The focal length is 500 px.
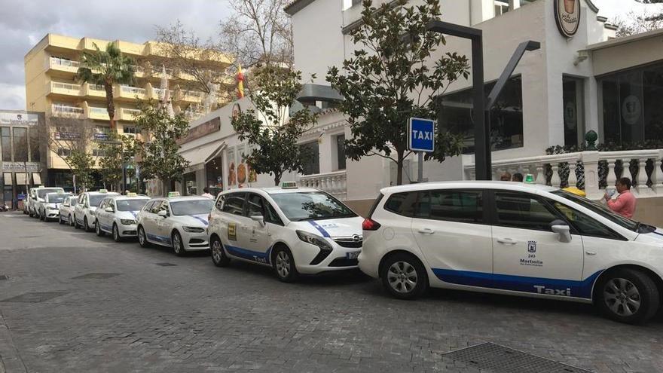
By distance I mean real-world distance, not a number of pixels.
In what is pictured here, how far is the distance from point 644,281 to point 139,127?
82.4 ft

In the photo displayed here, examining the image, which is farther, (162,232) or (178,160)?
(178,160)

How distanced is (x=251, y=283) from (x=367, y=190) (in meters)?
6.81

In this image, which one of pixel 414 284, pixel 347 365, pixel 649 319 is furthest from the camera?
pixel 414 284

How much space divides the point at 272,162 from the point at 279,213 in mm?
6337

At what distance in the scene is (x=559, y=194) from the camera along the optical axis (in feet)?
20.5

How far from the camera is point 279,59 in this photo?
3228 centimetres

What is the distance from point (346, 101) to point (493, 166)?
3961mm

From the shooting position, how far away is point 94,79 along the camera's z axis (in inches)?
1460

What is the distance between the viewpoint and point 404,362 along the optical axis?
455 cm

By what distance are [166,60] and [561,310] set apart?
119ft

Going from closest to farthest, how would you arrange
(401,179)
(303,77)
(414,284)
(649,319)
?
(649,319) < (414,284) < (401,179) < (303,77)

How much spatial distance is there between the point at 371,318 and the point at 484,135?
4.58m

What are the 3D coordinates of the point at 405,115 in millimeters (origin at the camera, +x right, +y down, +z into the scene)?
(1441, -1375, 9664)

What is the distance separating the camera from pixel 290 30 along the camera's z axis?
32531 millimetres

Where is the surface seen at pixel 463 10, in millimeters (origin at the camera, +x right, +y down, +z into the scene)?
(3910, -5214, 14719)

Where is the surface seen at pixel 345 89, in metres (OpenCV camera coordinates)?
(0.28, -1.94, 9.93)

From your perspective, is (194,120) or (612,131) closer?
(612,131)

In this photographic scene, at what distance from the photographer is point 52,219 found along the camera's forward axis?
28.2 m

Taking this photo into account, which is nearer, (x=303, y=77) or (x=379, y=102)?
(x=379, y=102)

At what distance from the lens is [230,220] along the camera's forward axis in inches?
390

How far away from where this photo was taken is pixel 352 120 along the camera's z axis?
400 inches

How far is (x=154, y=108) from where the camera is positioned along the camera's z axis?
25.3 meters
